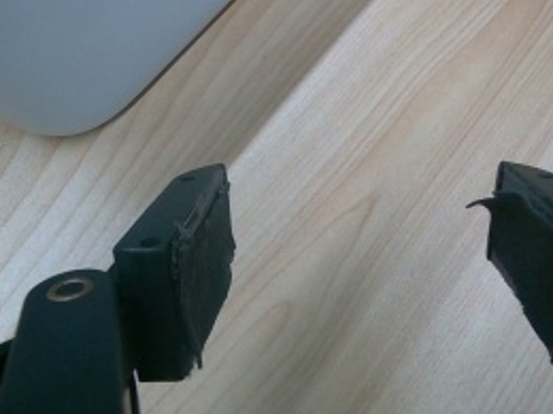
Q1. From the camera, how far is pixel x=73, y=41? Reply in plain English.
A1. Looking through the camera, pixel x=73, y=41 is about 13.6 cm away.

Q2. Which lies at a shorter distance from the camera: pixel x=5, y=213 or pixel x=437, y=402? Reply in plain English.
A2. Checking pixel x=5, y=213 against pixel x=437, y=402, the one with less depth is pixel x=437, y=402.

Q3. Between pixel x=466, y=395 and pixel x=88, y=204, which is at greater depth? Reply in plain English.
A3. Between pixel x=88, y=204 and pixel x=466, y=395, the one that lies farther from the camera is pixel x=88, y=204.

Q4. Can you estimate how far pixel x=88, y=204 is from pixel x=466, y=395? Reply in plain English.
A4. Straight-line distance, pixel x=466, y=395 to pixel x=88, y=204: 14.8 cm.

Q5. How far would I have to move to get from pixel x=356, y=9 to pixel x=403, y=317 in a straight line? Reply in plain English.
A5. The Euclidean distance from pixel x=356, y=9 to pixel x=403, y=317 measures 12.6 cm.

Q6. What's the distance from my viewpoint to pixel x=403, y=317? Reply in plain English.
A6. In camera coordinates, pixel x=403, y=317 has a depth of 15.6 cm.

